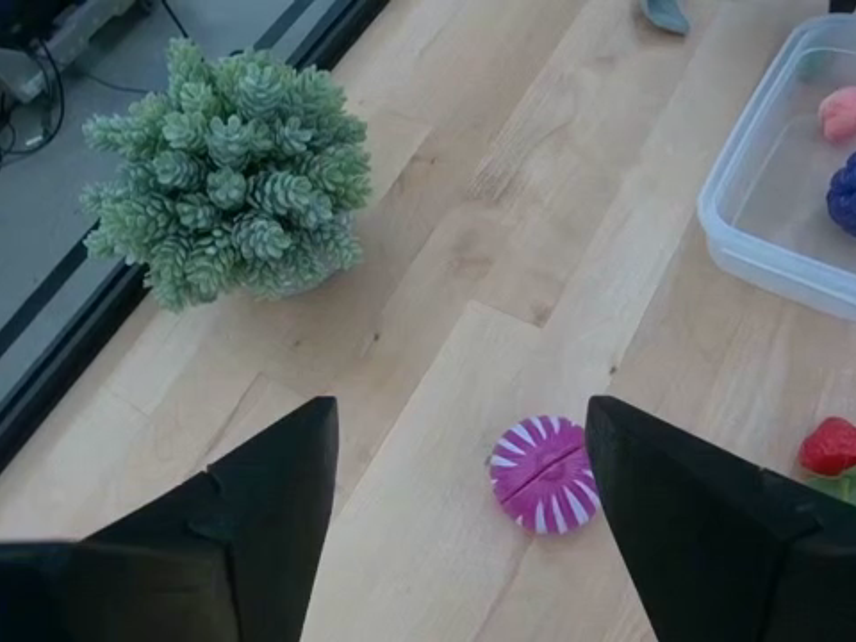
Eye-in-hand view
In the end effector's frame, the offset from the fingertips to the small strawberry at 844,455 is 17.8 centimeters to the right, 8.4 centimeters down and 12.1 centimeters forward.
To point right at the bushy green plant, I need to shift 9.6 centimeters to the left and 1.8 centimeters up.
